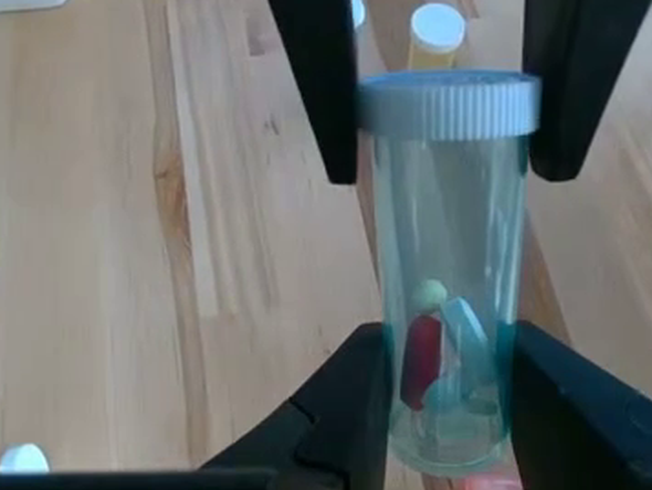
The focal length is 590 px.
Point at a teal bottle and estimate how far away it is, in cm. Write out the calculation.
Location: (441, 264)
Endpoints: (378, 273), (519, 273)
Apparent size = 519 - 378 = 141 px
Physical size ≈ 2.3 cm
Distance = focal length * physical size / apparent size = 590 * 2.3 / 141 = 9.6 cm
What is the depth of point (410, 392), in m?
0.097
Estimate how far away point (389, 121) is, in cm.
8.5
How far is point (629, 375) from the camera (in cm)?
28.9
